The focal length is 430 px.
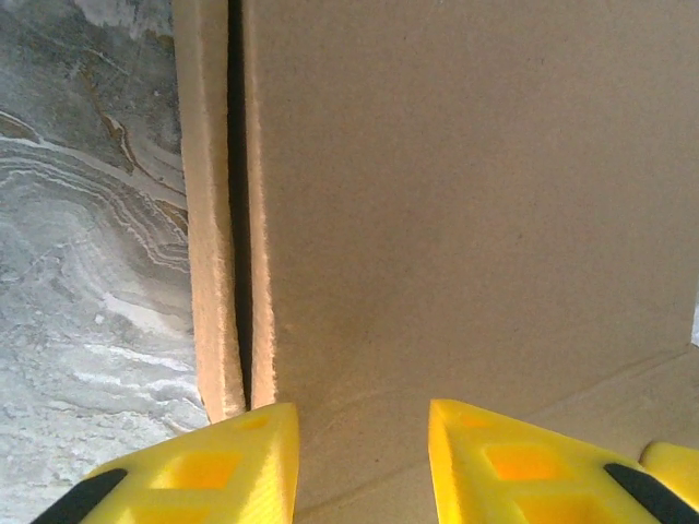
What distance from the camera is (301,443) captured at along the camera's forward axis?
0.348ft

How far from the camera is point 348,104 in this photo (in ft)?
0.33

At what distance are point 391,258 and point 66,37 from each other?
0.09 meters

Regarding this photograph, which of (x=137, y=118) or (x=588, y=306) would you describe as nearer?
(x=137, y=118)

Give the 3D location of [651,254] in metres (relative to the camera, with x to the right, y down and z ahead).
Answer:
(0.115, -0.003, 0.165)

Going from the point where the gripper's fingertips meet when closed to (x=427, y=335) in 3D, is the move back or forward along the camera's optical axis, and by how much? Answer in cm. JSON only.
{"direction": "forward", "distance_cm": 3.0}

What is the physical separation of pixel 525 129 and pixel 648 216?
7.1cm

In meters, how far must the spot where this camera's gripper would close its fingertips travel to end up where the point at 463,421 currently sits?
0.03

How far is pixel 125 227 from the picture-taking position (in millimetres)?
120

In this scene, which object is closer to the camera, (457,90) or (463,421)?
(463,421)

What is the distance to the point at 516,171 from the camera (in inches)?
5.10

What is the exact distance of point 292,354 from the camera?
0.334 ft

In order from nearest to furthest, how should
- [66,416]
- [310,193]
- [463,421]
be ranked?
[463,421] → [310,193] → [66,416]

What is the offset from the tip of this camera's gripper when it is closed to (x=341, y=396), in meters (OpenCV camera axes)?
(-0.005, 0.000, 0.018)

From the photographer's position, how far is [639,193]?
15.5cm

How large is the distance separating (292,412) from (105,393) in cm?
8.5

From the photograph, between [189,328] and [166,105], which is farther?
[189,328]

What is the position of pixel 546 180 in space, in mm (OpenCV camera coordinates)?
(61, -26, 136)

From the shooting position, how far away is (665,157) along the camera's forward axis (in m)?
0.16

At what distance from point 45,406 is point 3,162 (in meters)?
0.07

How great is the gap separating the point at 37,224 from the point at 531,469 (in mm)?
125

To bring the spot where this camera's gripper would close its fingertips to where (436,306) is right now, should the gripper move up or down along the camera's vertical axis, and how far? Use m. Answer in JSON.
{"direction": "up", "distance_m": 0.023}

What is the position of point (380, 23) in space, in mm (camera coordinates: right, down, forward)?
(6, -57, 101)

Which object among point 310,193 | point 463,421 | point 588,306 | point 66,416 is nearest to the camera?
point 463,421

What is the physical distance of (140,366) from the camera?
138mm

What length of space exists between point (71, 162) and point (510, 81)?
4.75 inches

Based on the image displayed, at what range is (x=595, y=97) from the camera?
13.8cm
